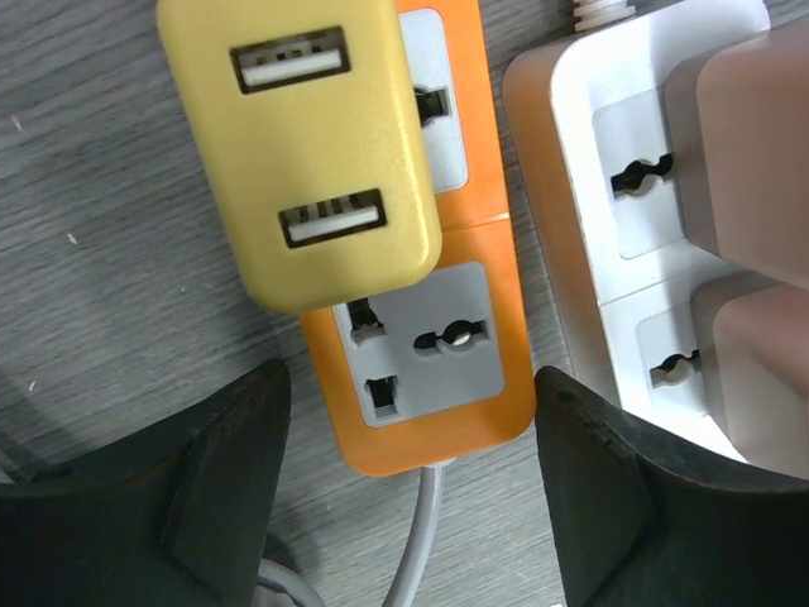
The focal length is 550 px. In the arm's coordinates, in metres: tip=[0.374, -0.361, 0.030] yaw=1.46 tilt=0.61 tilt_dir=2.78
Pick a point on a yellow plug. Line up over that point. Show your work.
Yellow plug: at (290, 68)
Spot straight below the gripper: (408, 372)
Gap right in the picture ≈ -0.025 m
Gap up in the picture ≈ 0.068 m
Picture right, in the arm's axes = (cos(yaw), sin(yaw)) = (cos(1.46), sin(1.46)) = (0.111, 0.994)
Picture up, in the arm's axes = (-sin(yaw), cos(yaw)) = (-0.994, 0.111)
Move = gap right * picture right + gap up * picture up = -0.025 * (0.111, 0.994) + 0.068 * (-0.994, 0.111) = (-0.070, -0.017) m
Goal = tip + move = (0.374, -0.361) + (-0.070, -0.017) = (0.304, -0.378) m
Distance to move = sqrt((-0.070)^2 + (-0.017)^2) = 0.072 m
Lined up already (within 0.02 m)? 0.072 >= 0.02, so no
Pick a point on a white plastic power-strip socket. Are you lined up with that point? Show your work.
White plastic power-strip socket: at (584, 106)
Spot straight below the gripper: (408, 372)
Gap right in the picture ≈ 0.031 m
Gap up in the picture ≈ 0.067 m
Picture right, in the arm's axes = (cos(yaw), sin(yaw)) = (cos(1.46), sin(1.46)) = (0.111, 0.994)
Picture up, in the arm's axes = (-sin(yaw), cos(yaw)) = (-0.994, 0.111)
Move = gap right * picture right + gap up * picture up = 0.031 * (0.111, 0.994) + 0.067 * (-0.994, 0.111) = (-0.063, 0.038) m
Goal = tip + move = (0.374, -0.361) + (-0.063, 0.038) = (0.311, -0.323) m
Distance to move = sqrt((-0.063)^2 + 0.038^2) = 0.074 m
Lined up (within 0.02 m)? 0.074 >= 0.02, so no
